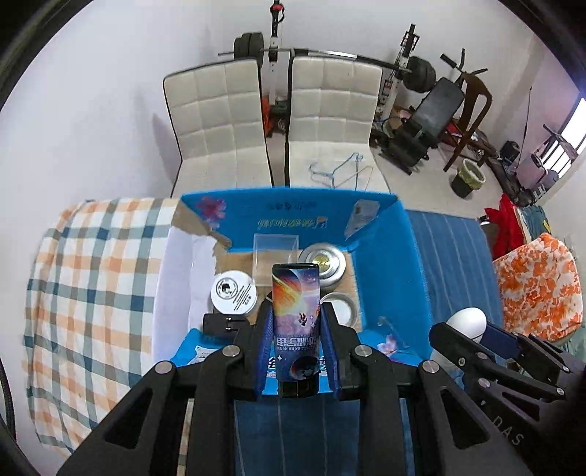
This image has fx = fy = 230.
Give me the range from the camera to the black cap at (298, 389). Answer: ~10.5 cm.
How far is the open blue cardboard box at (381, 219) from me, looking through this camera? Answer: ~32.0 cm.
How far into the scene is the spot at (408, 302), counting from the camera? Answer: ~25.9 cm.
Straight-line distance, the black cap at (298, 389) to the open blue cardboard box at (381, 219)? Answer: ~27.8 cm.
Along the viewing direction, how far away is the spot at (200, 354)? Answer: ~25.8 cm.
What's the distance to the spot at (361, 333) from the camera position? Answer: ~30.8 cm.
